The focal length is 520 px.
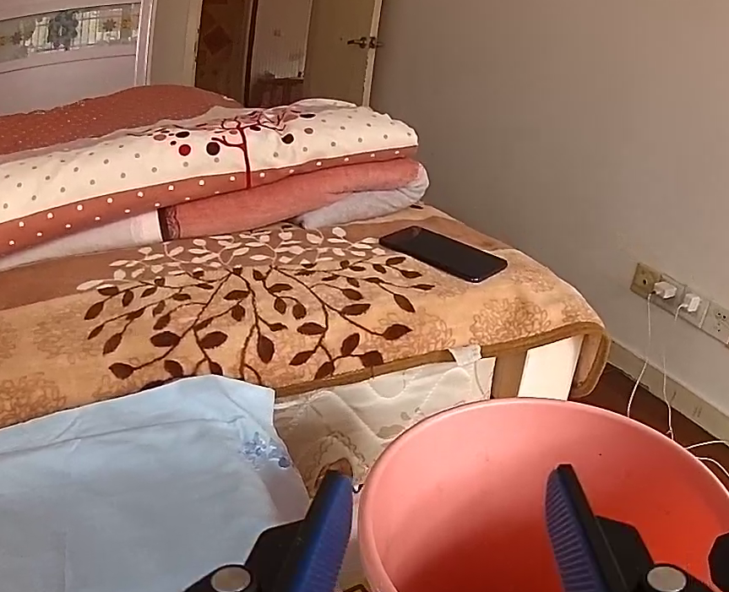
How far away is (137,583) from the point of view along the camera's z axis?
0.229 metres

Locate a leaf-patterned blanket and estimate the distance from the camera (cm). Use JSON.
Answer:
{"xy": [193, 315], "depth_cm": 47.1}

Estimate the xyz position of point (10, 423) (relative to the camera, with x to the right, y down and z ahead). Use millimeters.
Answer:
(-298, 93, 348)

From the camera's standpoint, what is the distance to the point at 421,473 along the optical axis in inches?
12.56

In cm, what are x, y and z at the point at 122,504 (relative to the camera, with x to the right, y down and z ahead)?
(-15.4, 12.2, 27.8)

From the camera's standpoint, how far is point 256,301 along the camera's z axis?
1.634ft

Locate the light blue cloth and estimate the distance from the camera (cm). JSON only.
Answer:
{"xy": [24, 534], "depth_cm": 24.4}

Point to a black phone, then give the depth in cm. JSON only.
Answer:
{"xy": [444, 253], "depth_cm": 62.0}

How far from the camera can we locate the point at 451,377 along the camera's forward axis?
554 millimetres

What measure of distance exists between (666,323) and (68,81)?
2.641 metres

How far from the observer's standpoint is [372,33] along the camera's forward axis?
2.415m

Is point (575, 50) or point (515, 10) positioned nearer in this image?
point (575, 50)

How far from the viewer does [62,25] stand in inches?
75.47

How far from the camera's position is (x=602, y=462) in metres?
0.327

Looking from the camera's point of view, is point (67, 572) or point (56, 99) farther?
point (56, 99)

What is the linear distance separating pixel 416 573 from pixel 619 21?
152.3 cm

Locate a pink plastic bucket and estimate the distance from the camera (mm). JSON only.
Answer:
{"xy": [489, 467], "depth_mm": 351}

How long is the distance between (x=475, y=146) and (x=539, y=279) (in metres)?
1.467

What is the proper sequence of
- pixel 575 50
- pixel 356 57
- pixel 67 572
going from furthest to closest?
pixel 356 57
pixel 575 50
pixel 67 572

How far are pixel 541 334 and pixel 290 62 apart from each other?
3.374 m

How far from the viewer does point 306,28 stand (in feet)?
10.805
